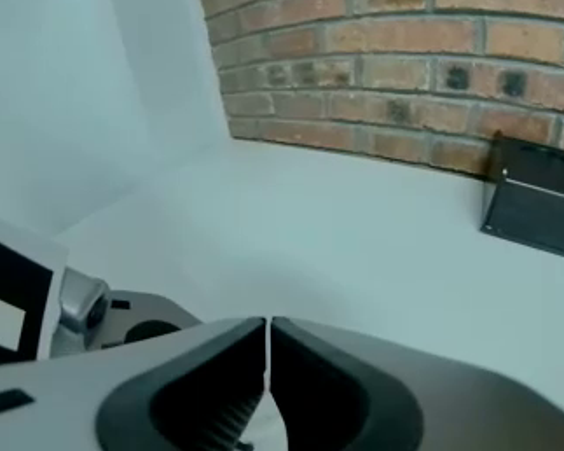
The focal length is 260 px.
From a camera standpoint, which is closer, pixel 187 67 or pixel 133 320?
pixel 133 320

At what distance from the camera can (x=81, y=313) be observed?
3.95 inches

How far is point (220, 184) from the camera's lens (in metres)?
0.46

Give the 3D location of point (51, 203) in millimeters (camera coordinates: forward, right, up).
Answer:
(426, -461, 32)

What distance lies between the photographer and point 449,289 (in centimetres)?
22.9

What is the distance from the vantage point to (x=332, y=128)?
18.13 inches

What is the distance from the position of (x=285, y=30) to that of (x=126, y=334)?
1.617 feet

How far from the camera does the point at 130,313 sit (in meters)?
0.15

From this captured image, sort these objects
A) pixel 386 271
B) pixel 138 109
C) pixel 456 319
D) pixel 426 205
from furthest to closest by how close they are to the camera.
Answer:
pixel 138 109 → pixel 426 205 → pixel 386 271 → pixel 456 319

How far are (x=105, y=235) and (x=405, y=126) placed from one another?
1.718 ft

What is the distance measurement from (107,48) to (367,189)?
533mm

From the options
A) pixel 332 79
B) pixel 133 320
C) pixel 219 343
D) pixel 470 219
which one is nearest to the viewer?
pixel 219 343

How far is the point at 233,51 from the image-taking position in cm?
48.8

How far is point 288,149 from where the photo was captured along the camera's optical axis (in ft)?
1.75

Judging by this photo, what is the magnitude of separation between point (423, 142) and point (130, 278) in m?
0.47

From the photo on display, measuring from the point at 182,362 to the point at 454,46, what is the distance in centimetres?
42.6

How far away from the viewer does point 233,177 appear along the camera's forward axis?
473mm

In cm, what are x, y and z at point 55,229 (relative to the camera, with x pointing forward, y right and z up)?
(45.2, -47.3, -2.1)

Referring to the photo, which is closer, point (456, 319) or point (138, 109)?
point (456, 319)

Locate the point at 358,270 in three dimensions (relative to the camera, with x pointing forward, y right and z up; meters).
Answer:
(0.270, 0.079, -0.047)

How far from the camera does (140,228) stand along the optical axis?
39.6 centimetres

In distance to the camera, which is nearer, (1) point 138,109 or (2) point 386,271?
(2) point 386,271

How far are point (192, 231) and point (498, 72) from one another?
1.550ft
